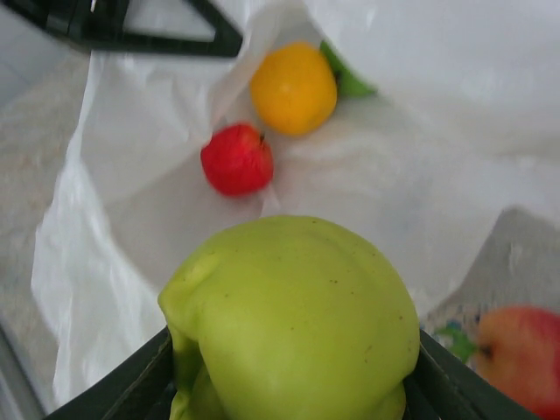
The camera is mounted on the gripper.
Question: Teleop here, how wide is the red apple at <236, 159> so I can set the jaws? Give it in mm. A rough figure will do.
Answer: 58 mm.

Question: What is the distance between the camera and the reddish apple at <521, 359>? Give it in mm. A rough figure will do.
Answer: 178 mm.

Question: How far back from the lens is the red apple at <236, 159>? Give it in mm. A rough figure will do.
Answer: 273 mm.

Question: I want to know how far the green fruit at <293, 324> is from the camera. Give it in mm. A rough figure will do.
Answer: 67 mm.

